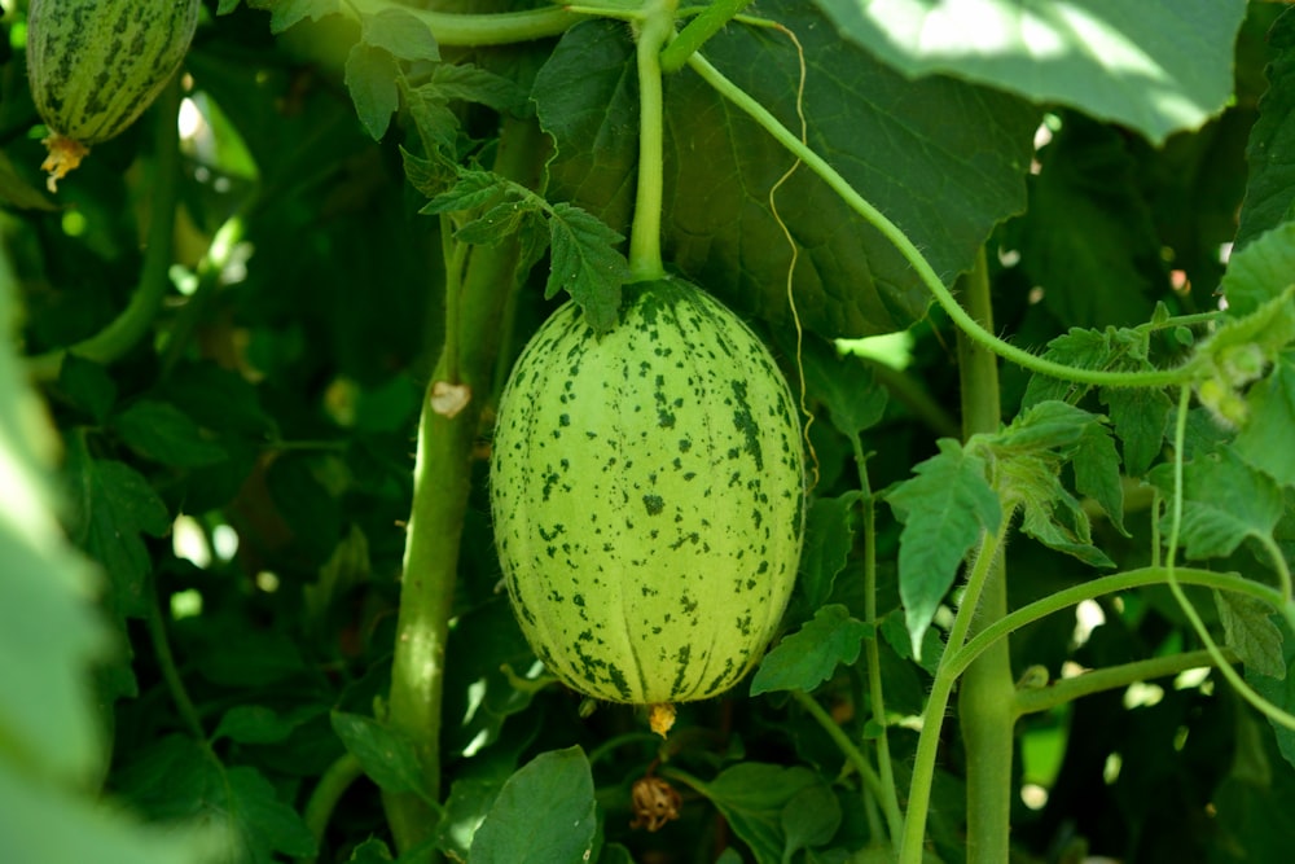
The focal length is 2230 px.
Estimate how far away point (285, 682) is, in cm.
83.3
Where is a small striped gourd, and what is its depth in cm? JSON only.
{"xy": [646, 496], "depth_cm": 64.3}
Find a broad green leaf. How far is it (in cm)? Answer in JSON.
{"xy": [736, 167], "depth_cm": 75.1}
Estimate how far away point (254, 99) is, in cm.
101.3
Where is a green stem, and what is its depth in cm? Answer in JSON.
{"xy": [917, 255], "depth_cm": 65.2}
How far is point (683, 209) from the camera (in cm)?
75.2
